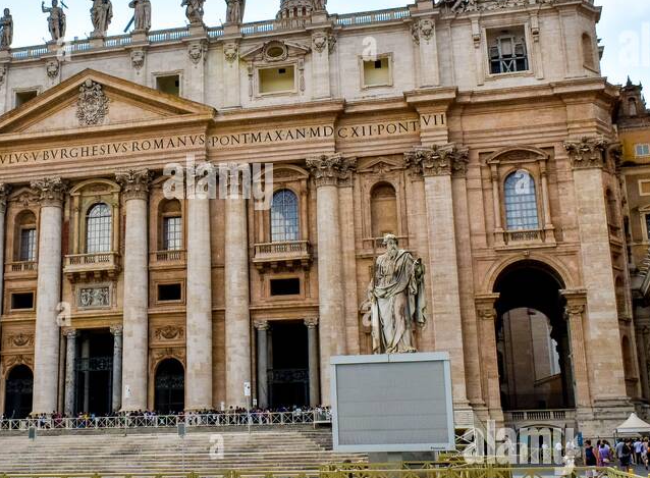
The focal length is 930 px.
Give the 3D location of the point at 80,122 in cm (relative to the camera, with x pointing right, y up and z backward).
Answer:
(-1246, 596, -4644)

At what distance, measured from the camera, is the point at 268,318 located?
44.0m

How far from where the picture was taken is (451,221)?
4328 centimetres

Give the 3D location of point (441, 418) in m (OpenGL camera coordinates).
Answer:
(3.13, -4.88, -25.93)

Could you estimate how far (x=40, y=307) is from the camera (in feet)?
145

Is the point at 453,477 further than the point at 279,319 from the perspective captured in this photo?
No

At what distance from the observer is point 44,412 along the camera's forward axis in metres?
42.7

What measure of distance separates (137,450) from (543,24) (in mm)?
27599

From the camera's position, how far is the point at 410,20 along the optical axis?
4621 cm

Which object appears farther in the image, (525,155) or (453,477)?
(525,155)

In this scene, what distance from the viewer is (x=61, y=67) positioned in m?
48.1

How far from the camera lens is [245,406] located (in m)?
41.7

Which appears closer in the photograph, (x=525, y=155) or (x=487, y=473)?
(x=487, y=473)

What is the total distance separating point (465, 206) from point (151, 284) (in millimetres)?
15358

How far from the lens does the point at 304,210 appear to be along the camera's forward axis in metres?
44.8

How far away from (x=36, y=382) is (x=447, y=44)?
84.4 feet

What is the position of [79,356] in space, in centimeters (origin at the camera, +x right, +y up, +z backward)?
(-1237, -593, -4600)

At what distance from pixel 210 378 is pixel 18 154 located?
15699 mm

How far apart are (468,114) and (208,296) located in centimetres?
1501

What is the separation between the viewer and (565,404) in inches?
1953

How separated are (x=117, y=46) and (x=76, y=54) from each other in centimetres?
227
